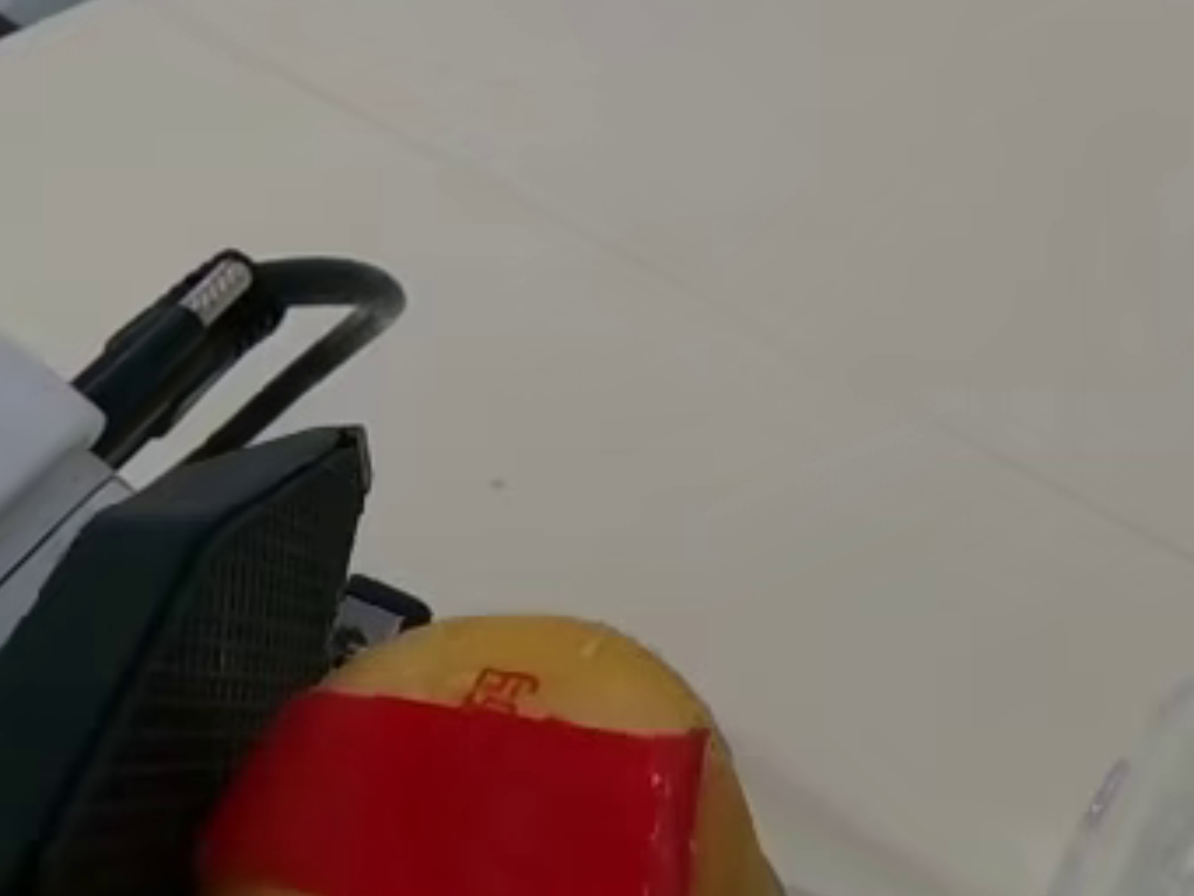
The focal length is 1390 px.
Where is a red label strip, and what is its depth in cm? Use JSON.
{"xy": [519, 827], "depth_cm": 7.0}
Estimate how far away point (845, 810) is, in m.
0.286
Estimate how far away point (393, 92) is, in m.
0.543
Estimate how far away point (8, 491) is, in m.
0.120
